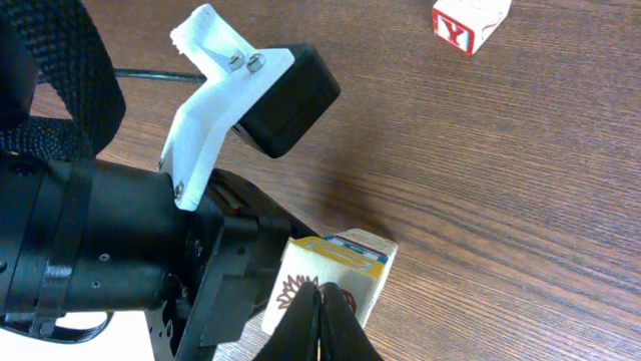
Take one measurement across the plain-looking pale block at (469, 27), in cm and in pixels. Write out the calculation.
Real span ≈ 3.7 cm
Opposite edges: (434, 27), (497, 27)
Span in the image = 497 − 434 = 63 px
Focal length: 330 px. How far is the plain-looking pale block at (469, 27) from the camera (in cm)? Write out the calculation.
Distance = focal length × real span ÷ span in the image = 330 × 3.7 ÷ 63 = 19.4 cm
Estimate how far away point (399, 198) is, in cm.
21.4
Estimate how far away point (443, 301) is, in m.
0.197
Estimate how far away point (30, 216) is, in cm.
9.4
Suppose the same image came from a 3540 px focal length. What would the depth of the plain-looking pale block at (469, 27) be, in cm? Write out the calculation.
Distance = focal length × real span ÷ span in the image = 3540 × 3.7 ÷ 63 = 207.9 cm
